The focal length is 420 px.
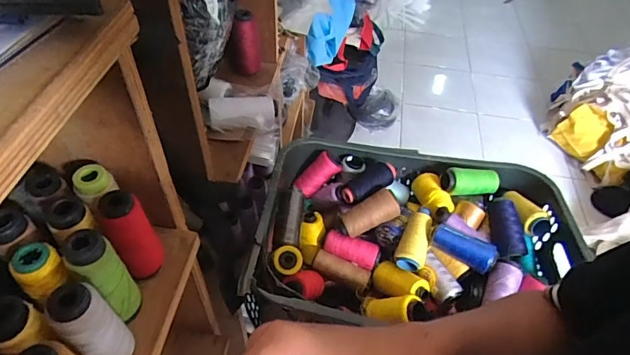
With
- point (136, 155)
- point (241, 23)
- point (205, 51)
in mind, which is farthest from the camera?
point (241, 23)

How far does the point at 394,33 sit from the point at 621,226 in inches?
61.20

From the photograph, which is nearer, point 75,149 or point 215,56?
point 75,149

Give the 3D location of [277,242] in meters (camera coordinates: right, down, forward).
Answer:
(-0.068, 0.115, 0.757)

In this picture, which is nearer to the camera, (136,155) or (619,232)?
(136,155)

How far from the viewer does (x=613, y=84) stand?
1872 millimetres

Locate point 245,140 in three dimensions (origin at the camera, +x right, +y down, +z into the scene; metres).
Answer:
(-0.109, -0.057, 0.665)

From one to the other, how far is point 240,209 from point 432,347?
61.3cm

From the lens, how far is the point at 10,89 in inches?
8.83

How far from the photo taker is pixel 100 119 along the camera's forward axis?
39.4cm

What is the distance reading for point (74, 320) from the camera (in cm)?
32.8

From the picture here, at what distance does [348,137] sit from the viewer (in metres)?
2.10

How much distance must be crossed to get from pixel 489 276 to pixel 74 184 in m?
0.63

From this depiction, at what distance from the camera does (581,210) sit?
1.83 m

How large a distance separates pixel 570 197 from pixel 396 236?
1.52 m

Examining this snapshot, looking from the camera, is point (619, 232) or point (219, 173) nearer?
point (219, 173)

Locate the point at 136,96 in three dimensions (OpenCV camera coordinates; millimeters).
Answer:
(-158, -72, 376)

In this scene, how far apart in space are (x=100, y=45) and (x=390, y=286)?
62.6 cm

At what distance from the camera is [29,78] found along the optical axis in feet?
0.76

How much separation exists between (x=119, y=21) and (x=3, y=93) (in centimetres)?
9.5

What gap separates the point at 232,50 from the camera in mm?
751

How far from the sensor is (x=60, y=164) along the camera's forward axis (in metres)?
0.45

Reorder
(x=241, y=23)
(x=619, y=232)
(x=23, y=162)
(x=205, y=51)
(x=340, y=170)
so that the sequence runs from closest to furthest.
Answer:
(x=23, y=162), (x=205, y=51), (x=241, y=23), (x=340, y=170), (x=619, y=232)
